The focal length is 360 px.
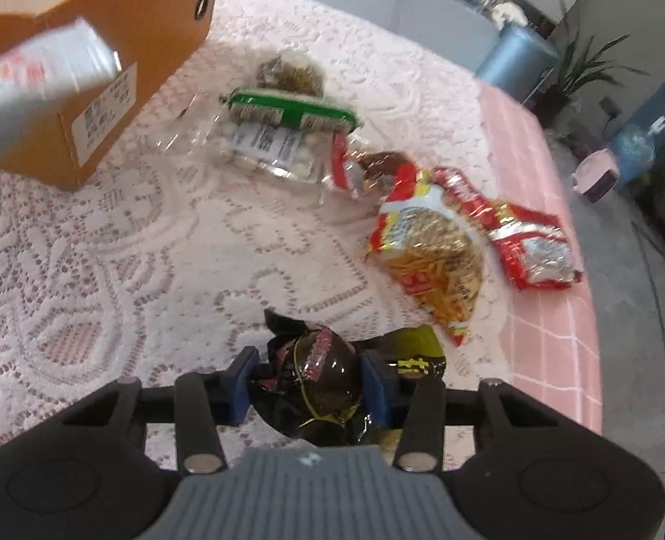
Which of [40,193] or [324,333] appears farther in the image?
[40,193]

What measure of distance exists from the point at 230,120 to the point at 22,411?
20.8cm

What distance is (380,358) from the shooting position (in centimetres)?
12.7

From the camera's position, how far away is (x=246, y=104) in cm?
20.9

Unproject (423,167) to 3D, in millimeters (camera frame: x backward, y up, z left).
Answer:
(-291, 85, -77)

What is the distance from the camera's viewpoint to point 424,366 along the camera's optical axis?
0.505 ft

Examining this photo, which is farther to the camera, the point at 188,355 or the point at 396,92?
the point at 396,92

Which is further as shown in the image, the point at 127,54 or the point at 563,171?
the point at 563,171

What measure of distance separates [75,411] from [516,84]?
1638 millimetres

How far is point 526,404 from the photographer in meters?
0.08

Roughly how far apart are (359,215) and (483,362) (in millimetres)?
128

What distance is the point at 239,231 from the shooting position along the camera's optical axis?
202 mm

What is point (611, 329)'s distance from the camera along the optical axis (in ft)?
3.30

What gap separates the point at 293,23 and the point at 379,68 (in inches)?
4.47

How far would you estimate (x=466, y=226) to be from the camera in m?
0.19

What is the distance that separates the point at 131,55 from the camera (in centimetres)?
16.7

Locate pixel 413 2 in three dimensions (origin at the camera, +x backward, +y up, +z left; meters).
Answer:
(-1.216, 1.122, -0.360)
